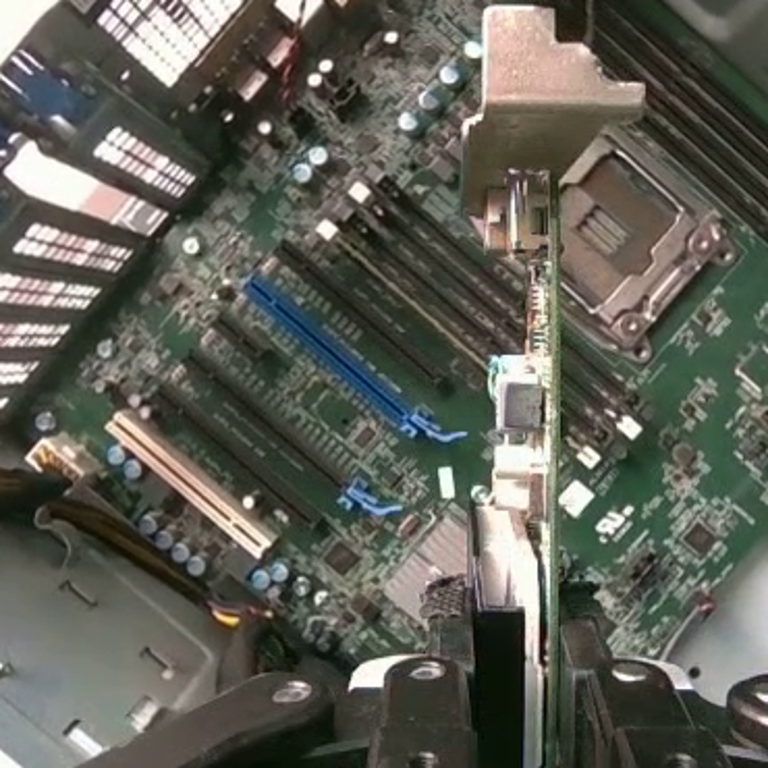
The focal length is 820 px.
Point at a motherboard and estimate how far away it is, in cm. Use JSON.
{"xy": [281, 405], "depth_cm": 35.5}
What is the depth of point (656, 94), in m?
0.349
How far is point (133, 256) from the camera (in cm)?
34.5
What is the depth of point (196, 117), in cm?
33.1
